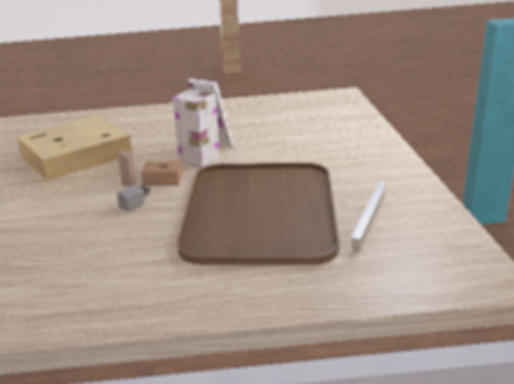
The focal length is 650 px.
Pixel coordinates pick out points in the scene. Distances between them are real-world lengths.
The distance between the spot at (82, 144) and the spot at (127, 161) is 13.7 centimetres.
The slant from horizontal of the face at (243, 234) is 0 degrees.
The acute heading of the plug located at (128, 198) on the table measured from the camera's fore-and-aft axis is 42 degrees.
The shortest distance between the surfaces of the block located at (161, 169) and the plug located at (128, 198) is 4.1 centimetres.
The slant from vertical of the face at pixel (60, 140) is 90 degrees.
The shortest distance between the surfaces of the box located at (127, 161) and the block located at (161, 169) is 1.3 centimetres.
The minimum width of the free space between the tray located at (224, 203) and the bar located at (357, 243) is 1.6 centimetres.
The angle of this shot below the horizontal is 27 degrees.
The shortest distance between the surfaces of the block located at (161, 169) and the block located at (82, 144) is 9.4 centimetres.
